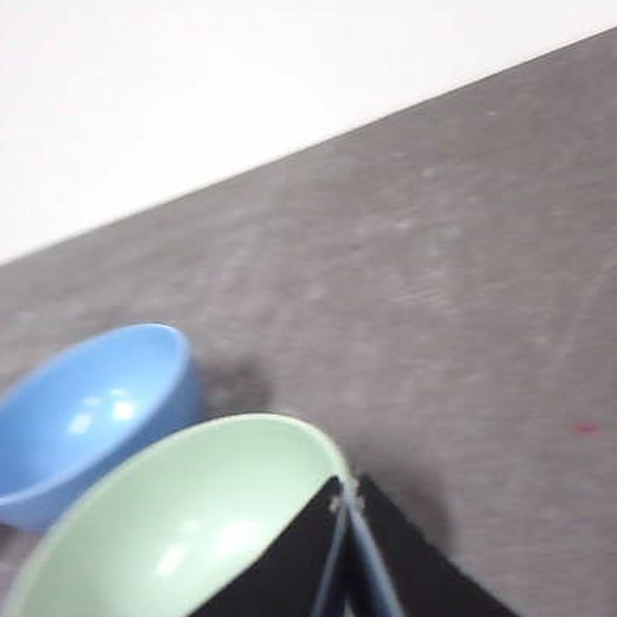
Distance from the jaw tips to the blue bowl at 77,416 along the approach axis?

0.284 m from the fingertips.

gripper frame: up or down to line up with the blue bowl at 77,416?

Move the gripper down.

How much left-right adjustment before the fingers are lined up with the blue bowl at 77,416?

0.166 m to the left, approximately.

